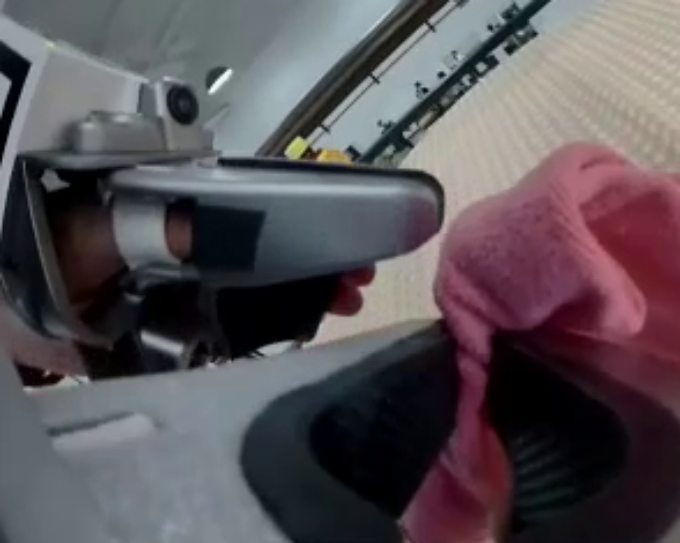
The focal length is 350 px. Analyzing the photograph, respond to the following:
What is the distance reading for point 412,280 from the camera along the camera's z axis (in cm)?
51.2

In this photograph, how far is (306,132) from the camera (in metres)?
1.039

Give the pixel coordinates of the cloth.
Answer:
(609, 246)

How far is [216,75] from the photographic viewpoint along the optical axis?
17.261ft

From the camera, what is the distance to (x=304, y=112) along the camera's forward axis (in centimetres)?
98.2

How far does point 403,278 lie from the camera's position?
53.8 centimetres

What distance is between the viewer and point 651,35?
0.793 feet
